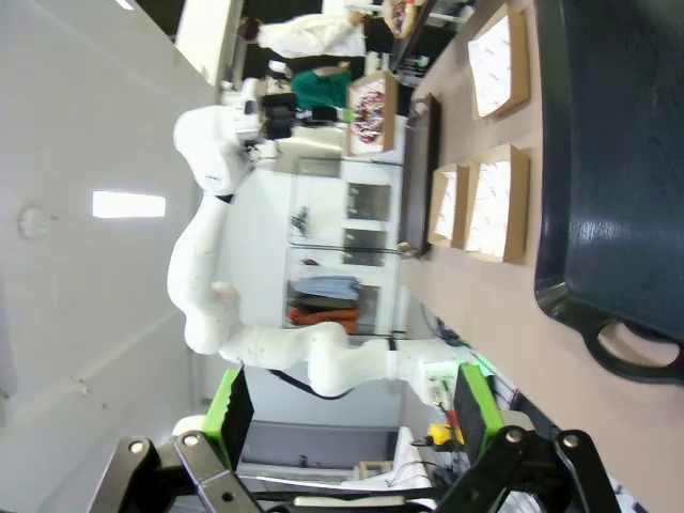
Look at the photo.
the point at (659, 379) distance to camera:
0.17 metres.
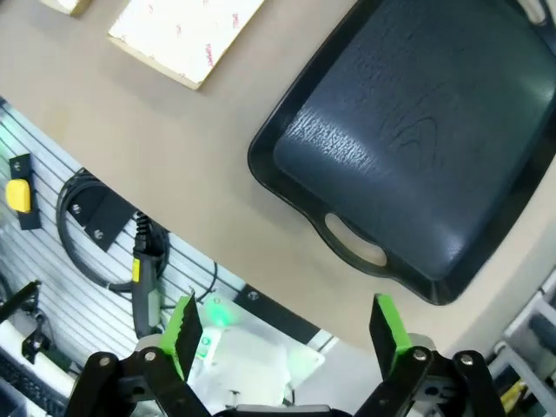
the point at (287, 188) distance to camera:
0.30 metres.
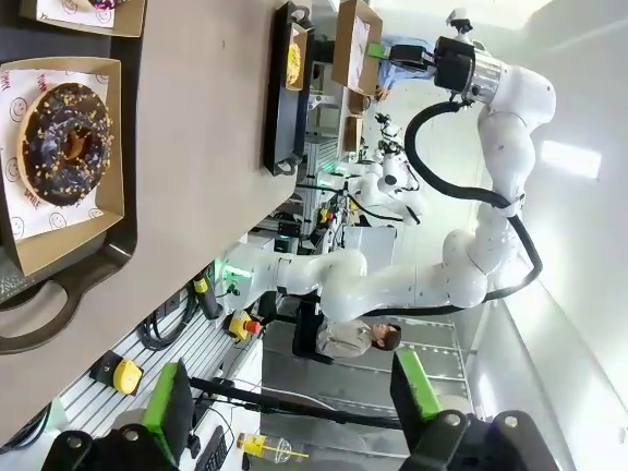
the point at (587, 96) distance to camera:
2.39 metres.
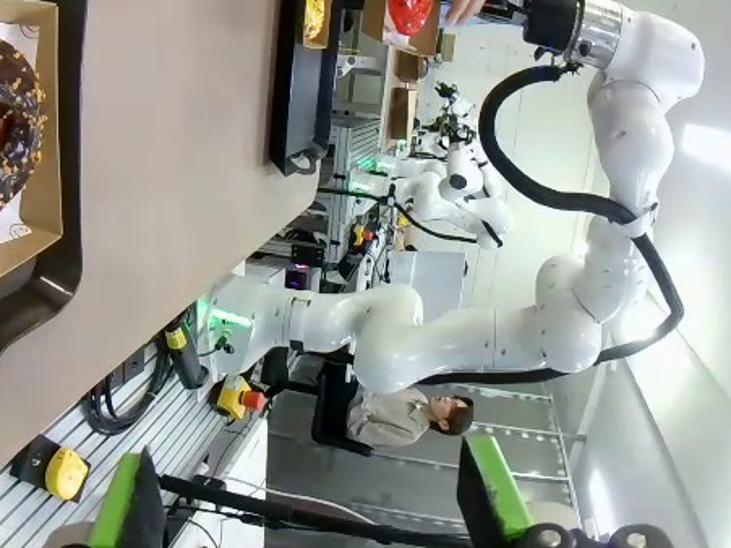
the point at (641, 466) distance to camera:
3.23 metres.
